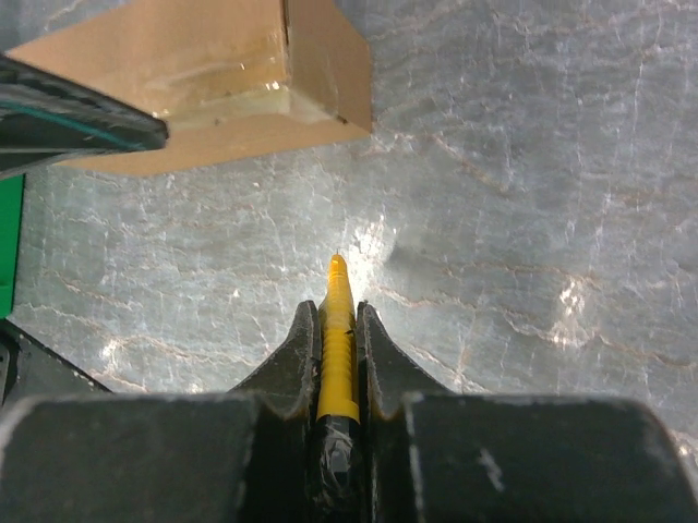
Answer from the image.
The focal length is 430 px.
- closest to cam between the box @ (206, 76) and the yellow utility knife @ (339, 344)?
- Going with the yellow utility knife.
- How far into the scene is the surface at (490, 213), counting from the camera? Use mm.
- 218 mm or so.
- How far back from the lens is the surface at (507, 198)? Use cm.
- Around 21.4 cm.
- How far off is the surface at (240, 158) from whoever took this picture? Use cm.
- About 27.2 cm from the camera.
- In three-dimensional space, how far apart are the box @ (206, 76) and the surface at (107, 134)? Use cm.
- Approximately 6.4 cm.
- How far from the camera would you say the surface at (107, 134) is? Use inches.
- Depth: 4.5 in.
